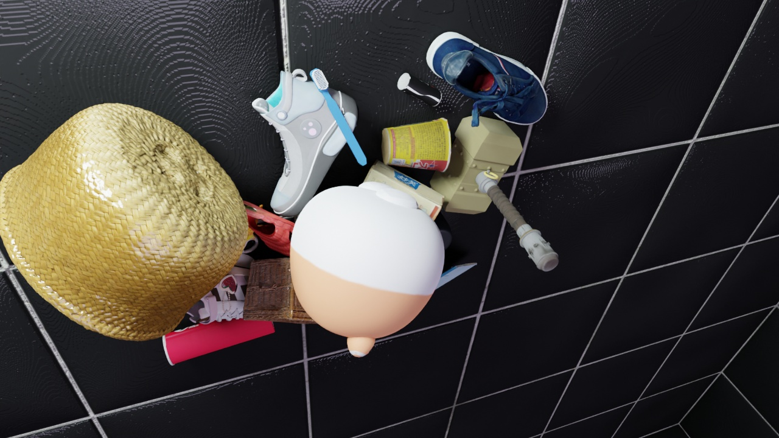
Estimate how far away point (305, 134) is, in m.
0.891
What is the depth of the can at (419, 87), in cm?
98.3
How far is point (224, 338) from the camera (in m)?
1.161
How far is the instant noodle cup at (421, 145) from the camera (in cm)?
103.0
